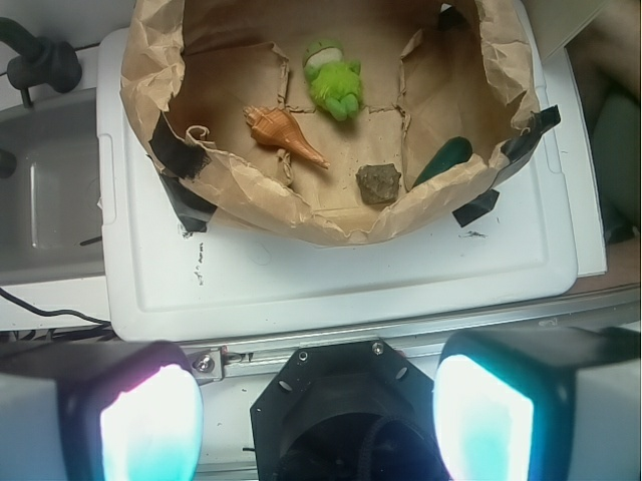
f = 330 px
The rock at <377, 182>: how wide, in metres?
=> 0.033 m
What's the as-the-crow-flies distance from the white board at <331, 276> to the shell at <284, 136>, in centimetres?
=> 12.2 cm
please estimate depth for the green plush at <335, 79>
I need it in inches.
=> 10.4 in
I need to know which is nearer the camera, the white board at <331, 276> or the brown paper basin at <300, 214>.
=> the brown paper basin
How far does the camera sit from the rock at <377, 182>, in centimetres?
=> 27.3 cm
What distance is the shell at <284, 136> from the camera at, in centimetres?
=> 26.3 cm
